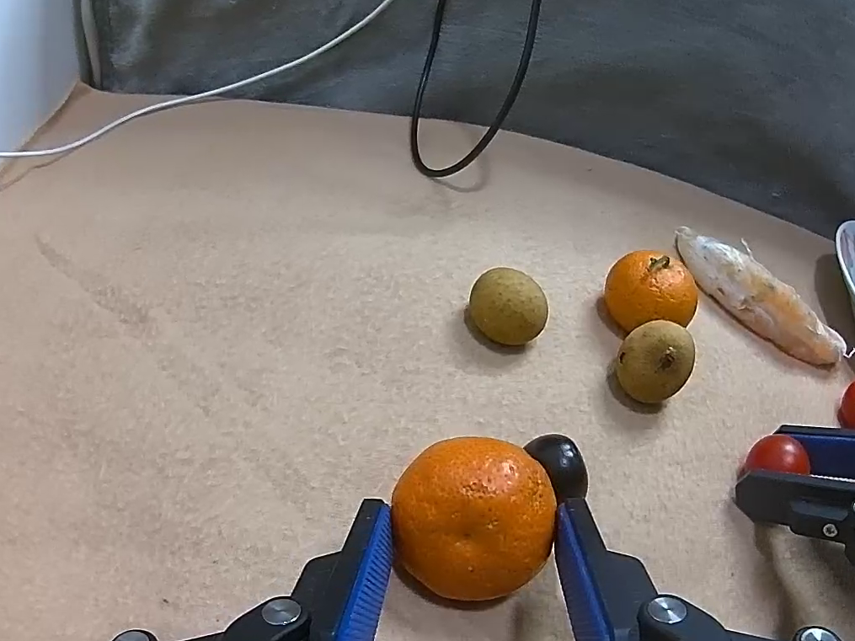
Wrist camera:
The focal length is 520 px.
In this photo, the way the dark round fruit at column 557, row 452 must go, left or right, to reach the cloth at column 145, row 380 is left.
To place the cloth at column 145, row 380 at the large orange at column 472, row 505, the robot would have to move it horizontally to the right in the image.
The vertical direction in the picture that takes the large orange at column 472, row 505 to the cloth at column 145, row 380 is up.
